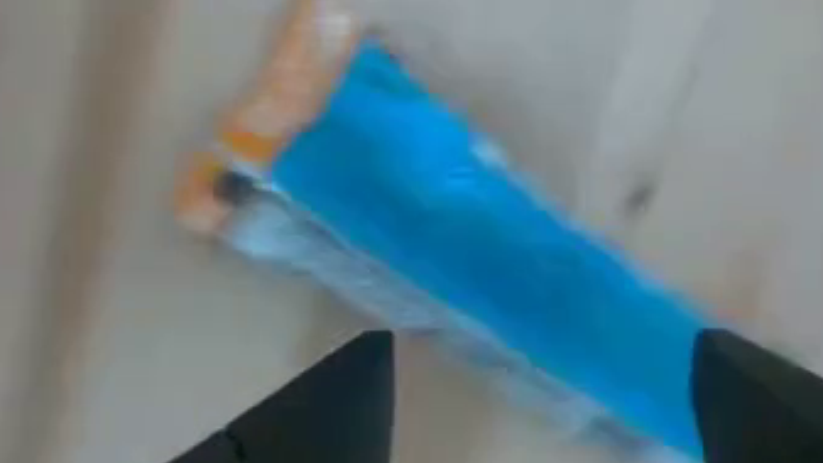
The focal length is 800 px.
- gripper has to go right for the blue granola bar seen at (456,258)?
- No.
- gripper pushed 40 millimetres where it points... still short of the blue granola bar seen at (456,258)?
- No.
